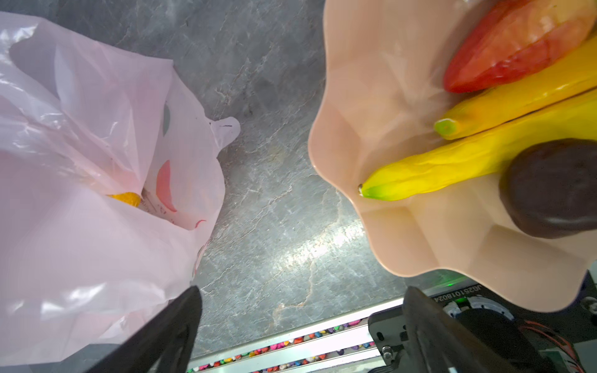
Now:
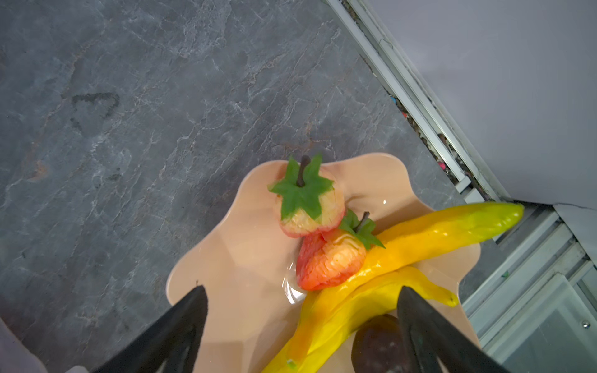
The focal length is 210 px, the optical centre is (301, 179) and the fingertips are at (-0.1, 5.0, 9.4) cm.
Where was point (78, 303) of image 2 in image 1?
[218, 79]
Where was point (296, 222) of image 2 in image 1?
out of view
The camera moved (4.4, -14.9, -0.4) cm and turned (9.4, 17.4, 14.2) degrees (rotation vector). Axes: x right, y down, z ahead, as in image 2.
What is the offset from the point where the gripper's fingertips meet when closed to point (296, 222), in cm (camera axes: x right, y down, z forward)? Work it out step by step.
Match in image 1: out of view, so can't triangulate
Depth ≈ 13.1 cm
Right of the camera ≈ -0.3 cm
Down from the camera ≈ 2.5 cm
Offset = (right, down, depth) − fingertips = (-0.3, 2.5, 13.1) − (-0.1, 5.0, 9.4) = (-0.2, -2.5, 3.7) cm
Between the fingers? no
